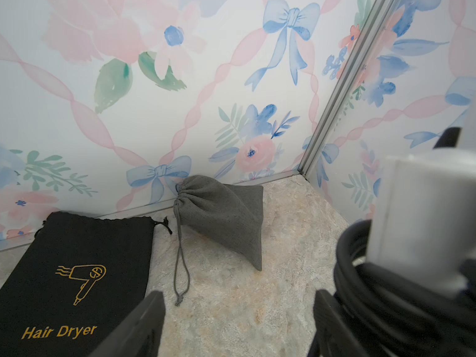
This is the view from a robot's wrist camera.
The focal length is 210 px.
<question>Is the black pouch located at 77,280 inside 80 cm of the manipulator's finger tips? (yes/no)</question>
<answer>Yes</answer>
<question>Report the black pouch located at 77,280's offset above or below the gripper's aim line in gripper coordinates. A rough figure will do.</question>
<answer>21 cm down</answer>
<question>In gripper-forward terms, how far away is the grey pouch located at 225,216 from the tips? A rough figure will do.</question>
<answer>28 cm</answer>
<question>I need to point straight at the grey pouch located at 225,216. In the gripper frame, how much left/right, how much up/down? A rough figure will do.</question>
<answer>3 cm to the left / 16 cm down</answer>
